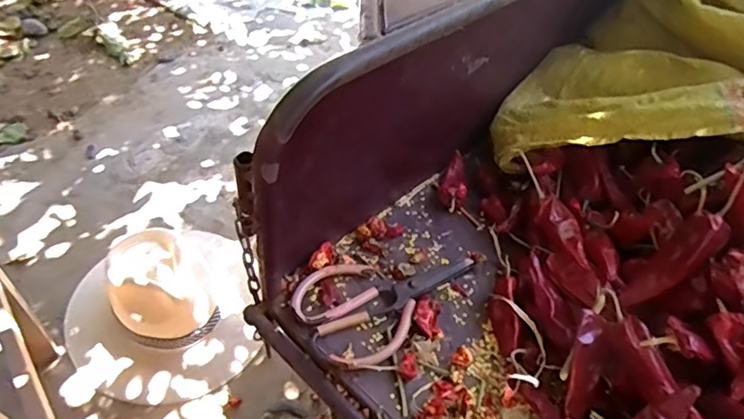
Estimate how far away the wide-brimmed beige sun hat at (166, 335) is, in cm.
86.2
